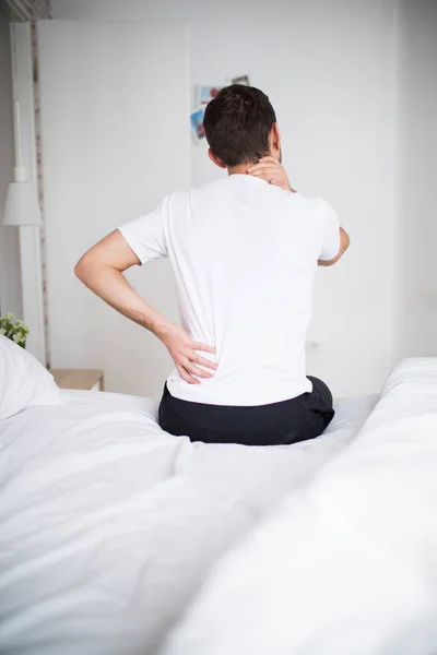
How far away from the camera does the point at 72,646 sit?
2.14ft

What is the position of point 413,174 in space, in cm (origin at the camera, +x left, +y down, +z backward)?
(-107, -85, -327)

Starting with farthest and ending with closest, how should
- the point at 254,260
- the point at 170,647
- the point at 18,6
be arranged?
the point at 18,6, the point at 254,260, the point at 170,647

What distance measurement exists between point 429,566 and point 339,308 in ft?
9.85

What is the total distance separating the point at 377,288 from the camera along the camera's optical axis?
3.60 meters

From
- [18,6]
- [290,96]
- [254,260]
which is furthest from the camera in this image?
[290,96]

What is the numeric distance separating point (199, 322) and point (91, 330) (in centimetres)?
187

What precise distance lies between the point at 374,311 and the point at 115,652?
3.18m

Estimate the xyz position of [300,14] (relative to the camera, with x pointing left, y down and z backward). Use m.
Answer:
(-0.48, -1.81, -3.43)

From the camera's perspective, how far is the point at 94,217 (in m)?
3.03

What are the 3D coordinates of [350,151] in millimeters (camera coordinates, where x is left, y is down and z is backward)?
(-777, -1042, -3508)

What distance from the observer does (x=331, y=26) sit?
11.3 ft

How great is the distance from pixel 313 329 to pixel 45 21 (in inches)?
86.3

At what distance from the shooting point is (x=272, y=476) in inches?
40.5

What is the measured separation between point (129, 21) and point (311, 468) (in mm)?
2633

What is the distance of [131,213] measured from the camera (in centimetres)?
305

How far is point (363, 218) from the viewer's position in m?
3.55

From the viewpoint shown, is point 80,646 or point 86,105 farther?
point 86,105

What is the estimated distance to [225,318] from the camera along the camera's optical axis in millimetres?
1288

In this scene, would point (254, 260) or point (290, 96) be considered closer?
point (254, 260)

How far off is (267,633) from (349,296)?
3.15 m

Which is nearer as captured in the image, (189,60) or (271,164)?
(271,164)

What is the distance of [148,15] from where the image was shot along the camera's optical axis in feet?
11.2
